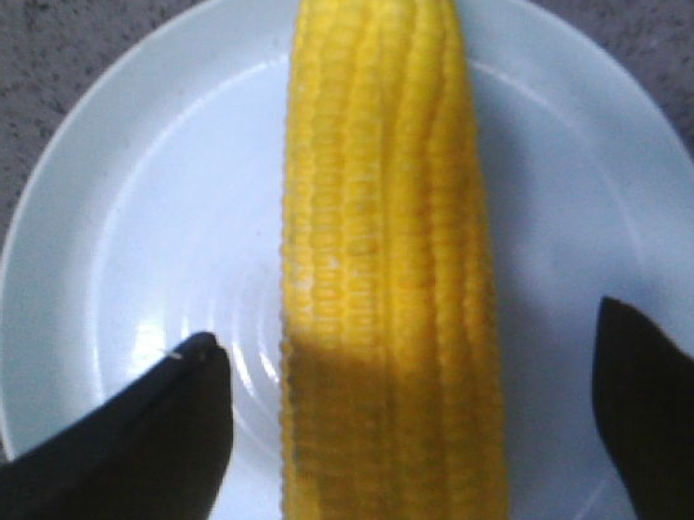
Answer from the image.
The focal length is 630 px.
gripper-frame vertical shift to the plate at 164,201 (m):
0.008 up
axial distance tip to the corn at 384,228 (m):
0.019
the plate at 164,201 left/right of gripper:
left
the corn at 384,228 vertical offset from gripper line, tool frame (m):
0.021 up
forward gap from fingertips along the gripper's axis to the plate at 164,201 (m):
0.068
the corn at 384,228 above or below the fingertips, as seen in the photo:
above
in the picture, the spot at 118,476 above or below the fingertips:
below
